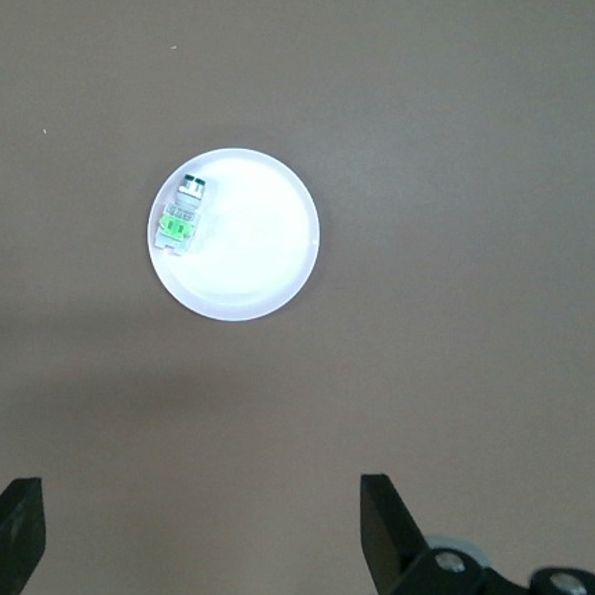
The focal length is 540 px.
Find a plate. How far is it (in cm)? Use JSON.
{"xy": [252, 253], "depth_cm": 58.9}
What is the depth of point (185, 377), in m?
0.612
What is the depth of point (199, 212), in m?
0.586
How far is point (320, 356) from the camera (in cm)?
60.5
